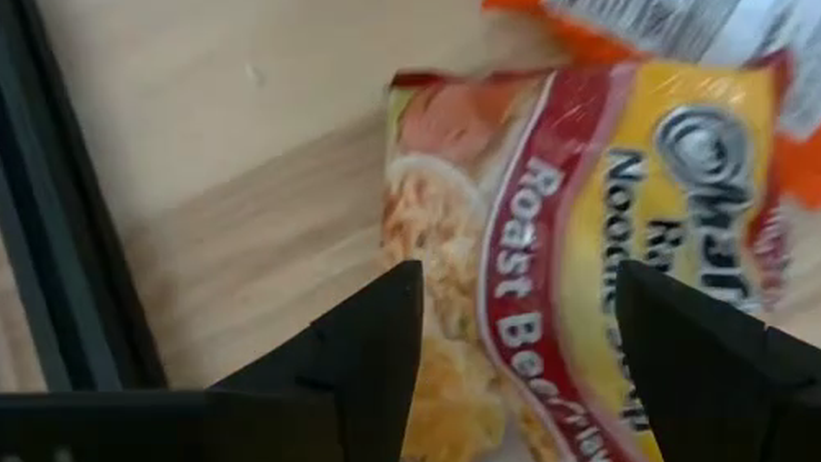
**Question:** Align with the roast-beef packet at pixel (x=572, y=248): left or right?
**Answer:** right

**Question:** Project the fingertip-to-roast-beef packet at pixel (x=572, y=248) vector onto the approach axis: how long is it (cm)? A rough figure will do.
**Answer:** 2 centimeters

